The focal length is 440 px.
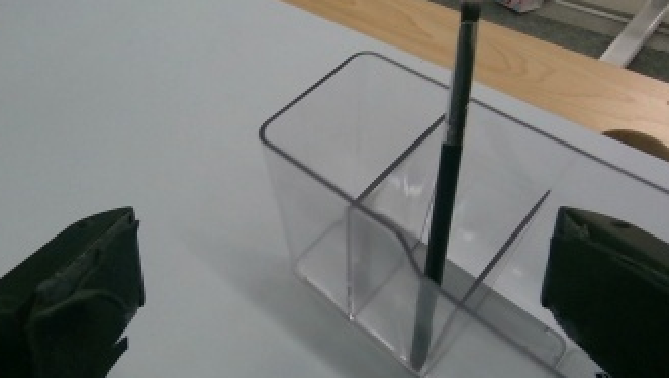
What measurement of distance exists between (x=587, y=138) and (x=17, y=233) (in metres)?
0.351

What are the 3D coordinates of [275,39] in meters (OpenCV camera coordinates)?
(-0.048, -0.121, 0.356)

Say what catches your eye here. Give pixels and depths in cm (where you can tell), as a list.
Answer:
- thin black brush (443,184): 16.3 cm
- clear plastic organizer (318,166)

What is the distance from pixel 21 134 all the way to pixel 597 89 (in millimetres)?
419

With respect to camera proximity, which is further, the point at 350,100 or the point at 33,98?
the point at 33,98

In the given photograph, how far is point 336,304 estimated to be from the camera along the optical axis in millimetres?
217

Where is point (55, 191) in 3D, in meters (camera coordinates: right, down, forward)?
(-0.180, 0.001, 0.269)

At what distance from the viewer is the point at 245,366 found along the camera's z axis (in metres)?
0.201

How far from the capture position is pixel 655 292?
0.069 m

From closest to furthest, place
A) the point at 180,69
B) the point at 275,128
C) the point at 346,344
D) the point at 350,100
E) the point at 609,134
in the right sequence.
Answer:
the point at 275,128, the point at 350,100, the point at 346,344, the point at 609,134, the point at 180,69

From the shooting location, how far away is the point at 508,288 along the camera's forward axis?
0.221m

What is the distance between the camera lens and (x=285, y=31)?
362 mm

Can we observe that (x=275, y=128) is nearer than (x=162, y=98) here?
Yes

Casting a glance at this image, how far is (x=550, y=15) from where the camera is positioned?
1.460 meters

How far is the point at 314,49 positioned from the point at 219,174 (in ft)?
0.445

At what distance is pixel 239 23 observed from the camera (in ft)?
1.220

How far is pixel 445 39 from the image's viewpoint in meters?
0.382

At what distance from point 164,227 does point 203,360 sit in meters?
0.084
